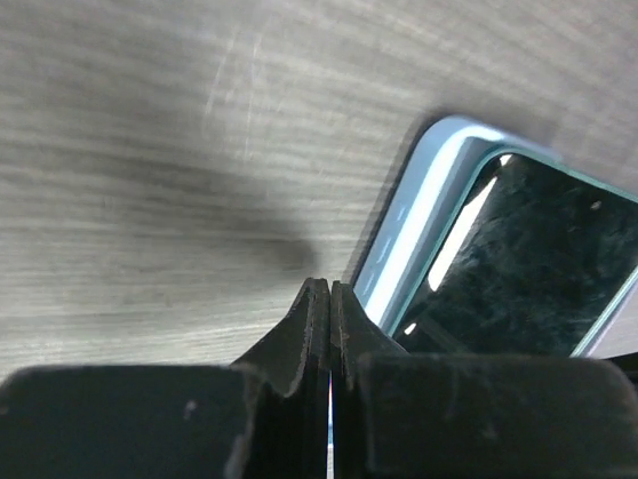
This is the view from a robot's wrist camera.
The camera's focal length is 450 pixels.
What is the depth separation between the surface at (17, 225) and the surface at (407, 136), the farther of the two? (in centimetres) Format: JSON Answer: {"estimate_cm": 4.2}
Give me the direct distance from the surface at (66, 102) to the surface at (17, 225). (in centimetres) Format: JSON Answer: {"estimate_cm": 3.0}
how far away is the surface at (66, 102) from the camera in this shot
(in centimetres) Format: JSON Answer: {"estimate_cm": 9.4}
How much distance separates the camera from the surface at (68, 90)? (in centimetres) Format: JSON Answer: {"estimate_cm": 9.3}
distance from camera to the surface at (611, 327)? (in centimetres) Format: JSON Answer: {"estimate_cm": 36.7}
